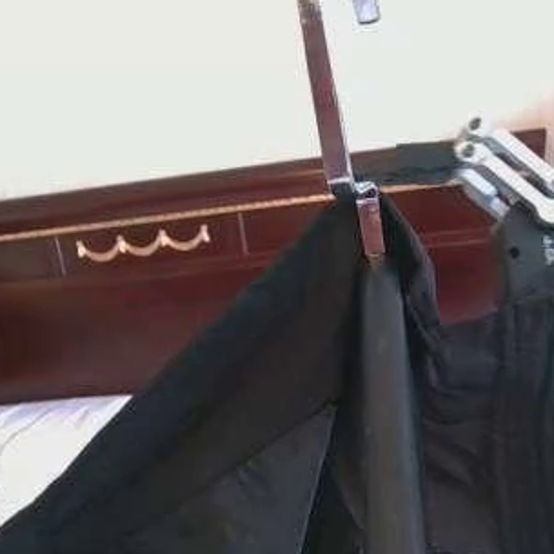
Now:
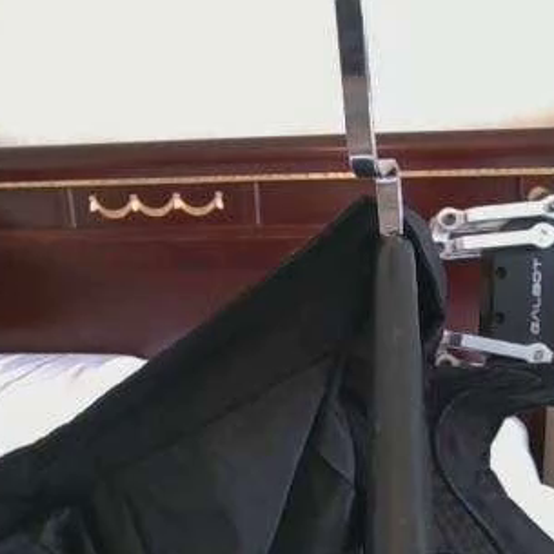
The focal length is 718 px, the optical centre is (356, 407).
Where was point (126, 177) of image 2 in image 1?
[111, 219]
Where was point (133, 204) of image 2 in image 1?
[120, 245]
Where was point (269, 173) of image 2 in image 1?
[252, 202]
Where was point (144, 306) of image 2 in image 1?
[140, 344]
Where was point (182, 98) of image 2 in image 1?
[159, 137]
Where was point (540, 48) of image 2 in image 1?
[505, 54]
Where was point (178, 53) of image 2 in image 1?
[151, 93]
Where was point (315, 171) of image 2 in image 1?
[296, 196]
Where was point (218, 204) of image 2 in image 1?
[204, 237]
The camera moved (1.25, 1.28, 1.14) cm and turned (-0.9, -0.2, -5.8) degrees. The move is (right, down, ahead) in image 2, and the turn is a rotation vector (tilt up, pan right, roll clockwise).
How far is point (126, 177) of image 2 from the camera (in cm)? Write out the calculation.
Match in image 1: (111, 219)
Lens distortion: small
With the camera's turn undone = (111, 219) rotated by (0.9, 0.2, 5.8) degrees = (134, 183)
Parallax in x = 134 - 126 = 8 px, too small to triangulate
Depth by eye: about 173.8 cm
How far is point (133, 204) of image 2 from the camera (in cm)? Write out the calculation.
Match in image 1: (120, 245)
Lens distortion: small
With the camera's turn undone = (120, 245) rotated by (0.9, 0.2, 5.8) degrees = (140, 210)
Parallax in x = 140 - 133 = 7 px, too small to triangulate
Depth by eye: about 176.6 cm
